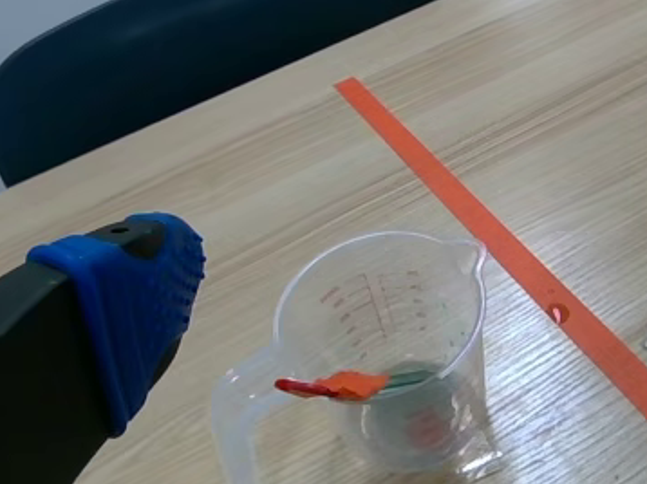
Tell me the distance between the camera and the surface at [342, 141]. Estimated at 21.4 inches.
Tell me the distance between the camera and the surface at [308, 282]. Estimated at 13.1 inches.
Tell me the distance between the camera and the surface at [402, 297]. Estimated at 13.8 inches.
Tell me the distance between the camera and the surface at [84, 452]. Estimated at 3.9 inches.
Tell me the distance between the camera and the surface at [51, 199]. Estimated at 23.2 inches.
